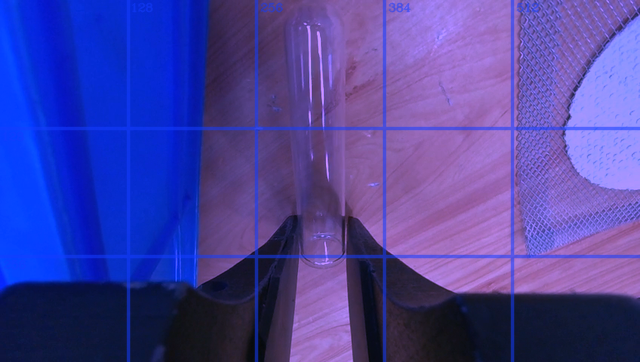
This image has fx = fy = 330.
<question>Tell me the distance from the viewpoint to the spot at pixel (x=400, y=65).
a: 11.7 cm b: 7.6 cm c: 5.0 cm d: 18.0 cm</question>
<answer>a</answer>
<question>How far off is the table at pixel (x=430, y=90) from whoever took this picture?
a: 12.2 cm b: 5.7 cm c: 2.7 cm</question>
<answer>a</answer>
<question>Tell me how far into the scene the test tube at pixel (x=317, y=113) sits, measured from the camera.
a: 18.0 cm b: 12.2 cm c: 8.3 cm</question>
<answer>b</answer>
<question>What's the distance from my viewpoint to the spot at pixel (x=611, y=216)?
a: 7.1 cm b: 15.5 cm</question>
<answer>b</answer>
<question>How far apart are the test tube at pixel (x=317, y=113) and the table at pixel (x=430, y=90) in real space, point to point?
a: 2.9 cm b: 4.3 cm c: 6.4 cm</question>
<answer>b</answer>
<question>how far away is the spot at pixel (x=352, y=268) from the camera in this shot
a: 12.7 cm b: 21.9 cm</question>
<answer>a</answer>
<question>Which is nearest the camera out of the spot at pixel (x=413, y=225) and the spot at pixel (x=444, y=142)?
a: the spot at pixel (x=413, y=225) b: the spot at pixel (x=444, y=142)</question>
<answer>b</answer>
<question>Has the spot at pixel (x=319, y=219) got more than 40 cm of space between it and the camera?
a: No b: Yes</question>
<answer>a</answer>
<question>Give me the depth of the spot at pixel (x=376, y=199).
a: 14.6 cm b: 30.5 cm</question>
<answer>a</answer>
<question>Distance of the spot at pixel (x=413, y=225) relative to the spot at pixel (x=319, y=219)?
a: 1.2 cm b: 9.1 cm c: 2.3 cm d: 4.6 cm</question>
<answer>d</answer>
